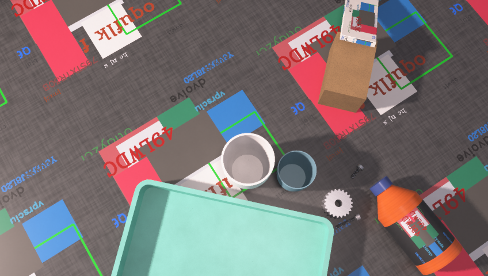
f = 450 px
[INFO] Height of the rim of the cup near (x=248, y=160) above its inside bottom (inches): 3.2 inches
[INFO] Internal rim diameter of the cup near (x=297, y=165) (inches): 2.0 inches
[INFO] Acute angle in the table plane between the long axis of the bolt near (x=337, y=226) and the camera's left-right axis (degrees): 25°
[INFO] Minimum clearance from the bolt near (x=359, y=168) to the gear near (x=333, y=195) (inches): 1.0 inches
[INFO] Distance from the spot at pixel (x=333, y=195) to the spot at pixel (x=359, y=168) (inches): 2.4 inches
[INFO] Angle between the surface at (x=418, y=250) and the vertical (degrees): 42°
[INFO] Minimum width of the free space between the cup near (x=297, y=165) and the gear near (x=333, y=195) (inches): 1.2 inches
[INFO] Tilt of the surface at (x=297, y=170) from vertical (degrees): 90°
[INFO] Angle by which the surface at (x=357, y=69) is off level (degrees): 0°
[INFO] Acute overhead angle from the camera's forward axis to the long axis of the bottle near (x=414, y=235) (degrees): 37°
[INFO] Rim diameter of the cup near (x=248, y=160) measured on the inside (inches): 2.6 inches
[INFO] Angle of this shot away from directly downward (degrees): 14°
